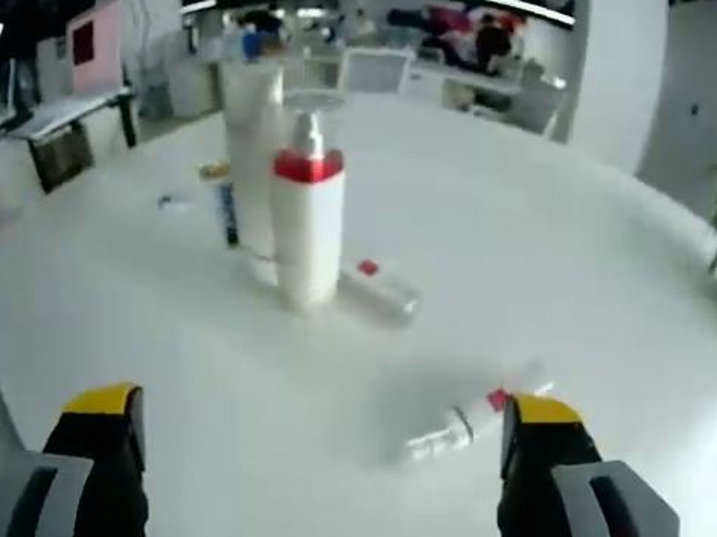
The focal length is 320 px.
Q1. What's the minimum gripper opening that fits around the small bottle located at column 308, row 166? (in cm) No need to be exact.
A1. Around 5 cm across.

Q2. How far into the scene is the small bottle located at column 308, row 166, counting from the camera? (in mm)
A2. It's roughly 189 mm from the lens.

